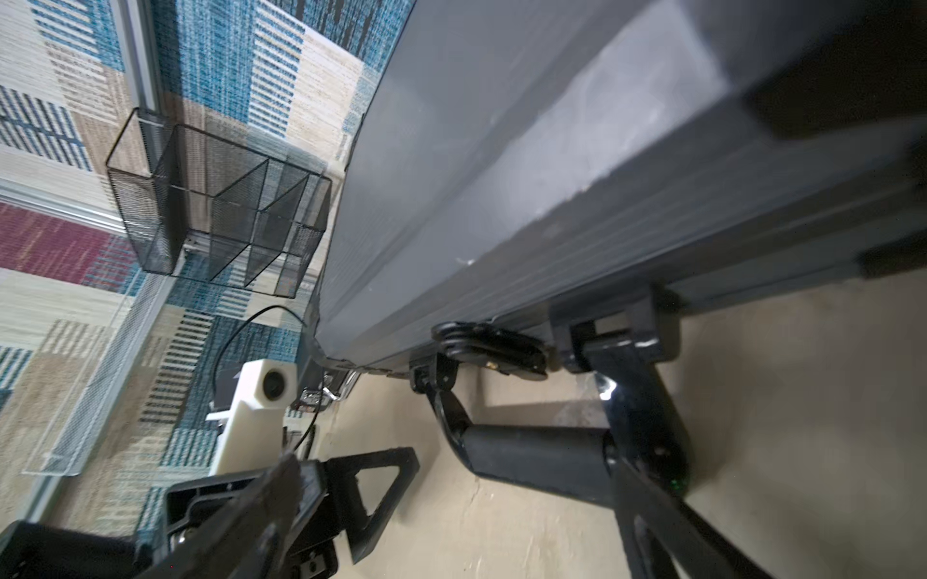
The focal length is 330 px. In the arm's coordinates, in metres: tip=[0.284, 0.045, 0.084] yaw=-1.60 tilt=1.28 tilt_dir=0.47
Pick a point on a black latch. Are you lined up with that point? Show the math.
Black latch: at (491, 351)
Going straight down, the gripper lands at: (578, 478)
Error right in the picture ≈ -0.007 m
Error up in the picture ≈ 0.041 m
Picture right, in the arm's axes = (cos(yaw), sin(yaw)) = (cos(-1.60), sin(-1.60)) = (-0.029, -1.000)
Picture up, in the arm's axes = (-sin(yaw), cos(yaw)) = (1.000, -0.029)
Move = error right · picture right + error up · picture up = -0.007 · (-0.029, -1.000) + 0.041 · (1.000, -0.029) = (0.041, 0.006) m
New position = tip + move = (0.284, 0.045) + (0.041, 0.006) = (0.325, 0.051) m
Length of the move = √(0.041² + 0.006²) = 0.041 m
Lined up (within 0.02 m)? 0.041 ≥ 0.02, so no
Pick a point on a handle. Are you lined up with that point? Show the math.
Handle: at (530, 450)
Going straight down, the gripper lands at: (578, 478)
Error right in the picture ≈ -0.020 m
Error up in the picture ≈ 0.010 m
Picture right, in the arm's axes = (cos(yaw), sin(yaw)) = (cos(-1.60), sin(-1.60)) = (-0.029, -1.000)
Picture up, in the arm's axes = (-sin(yaw), cos(yaw)) = (1.000, -0.029)
Move = error right · picture right + error up · picture up = -0.020 · (-0.029, -1.000) + 0.010 · (1.000, -0.029) = (0.011, 0.020) m
New position = tip + move = (0.284, 0.045) + (0.011, 0.020) = (0.295, 0.065) m
Length of the move = √(0.011² + 0.020²) = 0.023 m
Lined up (within 0.02 m)? 0.023 ≥ 0.02, so no
